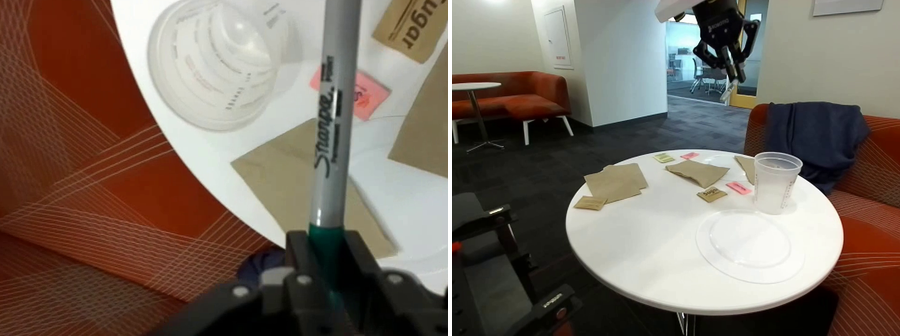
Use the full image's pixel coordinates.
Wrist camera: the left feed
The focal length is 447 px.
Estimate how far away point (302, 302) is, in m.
0.12
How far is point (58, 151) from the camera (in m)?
0.91
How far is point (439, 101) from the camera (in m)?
0.37
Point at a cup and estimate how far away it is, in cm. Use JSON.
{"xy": [212, 70], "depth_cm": 36.8}
